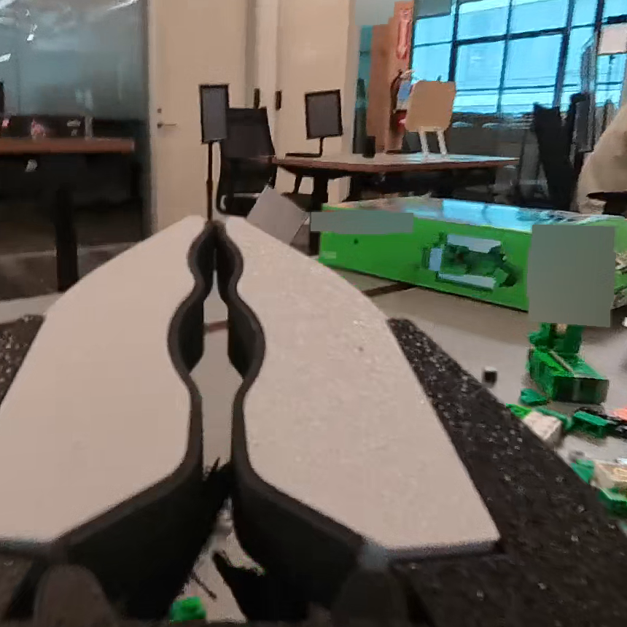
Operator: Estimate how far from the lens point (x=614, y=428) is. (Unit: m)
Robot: 0.38
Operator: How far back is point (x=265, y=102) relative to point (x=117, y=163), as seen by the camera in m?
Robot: 0.67
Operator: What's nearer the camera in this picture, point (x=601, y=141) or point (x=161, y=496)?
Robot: point (x=161, y=496)
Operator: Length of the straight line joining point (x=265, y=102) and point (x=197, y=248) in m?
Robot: 4.95
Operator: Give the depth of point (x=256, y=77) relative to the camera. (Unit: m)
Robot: 4.58
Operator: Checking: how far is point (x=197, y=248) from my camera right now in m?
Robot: 0.11
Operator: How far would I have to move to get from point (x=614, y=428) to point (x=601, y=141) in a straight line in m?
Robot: 2.06
